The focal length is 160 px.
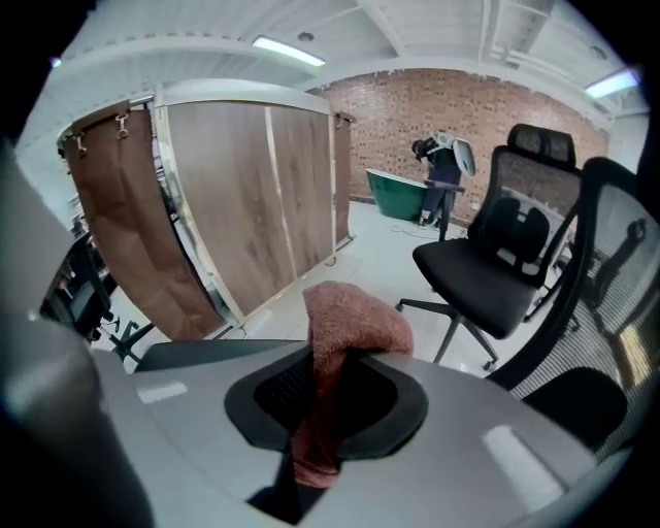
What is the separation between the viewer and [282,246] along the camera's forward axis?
0.72m

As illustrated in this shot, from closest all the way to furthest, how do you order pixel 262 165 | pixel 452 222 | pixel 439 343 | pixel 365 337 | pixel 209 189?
pixel 365 337 → pixel 209 189 → pixel 262 165 → pixel 439 343 → pixel 452 222

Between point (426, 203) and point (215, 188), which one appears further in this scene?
point (426, 203)

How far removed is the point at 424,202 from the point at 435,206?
0.16 m

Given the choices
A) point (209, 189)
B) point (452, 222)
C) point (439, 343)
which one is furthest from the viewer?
point (452, 222)

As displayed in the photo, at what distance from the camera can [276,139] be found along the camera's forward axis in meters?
0.48

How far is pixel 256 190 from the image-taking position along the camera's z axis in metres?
0.51

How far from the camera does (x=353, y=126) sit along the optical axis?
2.23m

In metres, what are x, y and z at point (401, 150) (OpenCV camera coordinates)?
(1.144, -1.857, 2.048)

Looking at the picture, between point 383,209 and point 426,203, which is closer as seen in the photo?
point 426,203

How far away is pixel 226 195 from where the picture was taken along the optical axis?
1.439 feet

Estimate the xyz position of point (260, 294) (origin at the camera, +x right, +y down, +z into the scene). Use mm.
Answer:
(-341, 142, 711)

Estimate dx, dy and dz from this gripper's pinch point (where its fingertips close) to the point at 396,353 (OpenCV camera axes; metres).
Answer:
(0.046, -0.001, -0.026)

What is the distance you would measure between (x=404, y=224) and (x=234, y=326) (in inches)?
87.22

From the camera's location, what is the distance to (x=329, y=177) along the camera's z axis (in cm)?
78.3

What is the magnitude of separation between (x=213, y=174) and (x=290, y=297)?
0.82m

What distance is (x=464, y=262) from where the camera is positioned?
54.9 cm

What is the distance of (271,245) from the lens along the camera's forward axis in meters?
0.67

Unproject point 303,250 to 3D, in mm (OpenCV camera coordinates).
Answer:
(-148, -83, 844)

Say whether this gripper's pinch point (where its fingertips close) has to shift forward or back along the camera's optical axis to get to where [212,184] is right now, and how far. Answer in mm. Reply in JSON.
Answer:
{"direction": "forward", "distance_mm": 283}

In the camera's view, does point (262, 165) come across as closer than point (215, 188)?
No

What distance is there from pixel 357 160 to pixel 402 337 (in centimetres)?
319.8

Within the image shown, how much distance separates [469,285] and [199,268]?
0.99 meters

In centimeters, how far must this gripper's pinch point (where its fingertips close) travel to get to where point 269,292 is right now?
72.1

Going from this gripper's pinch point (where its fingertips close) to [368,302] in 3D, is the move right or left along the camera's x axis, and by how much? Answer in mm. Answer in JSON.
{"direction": "right", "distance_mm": 32}

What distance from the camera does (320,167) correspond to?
2.305 feet

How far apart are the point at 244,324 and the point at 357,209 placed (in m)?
2.37
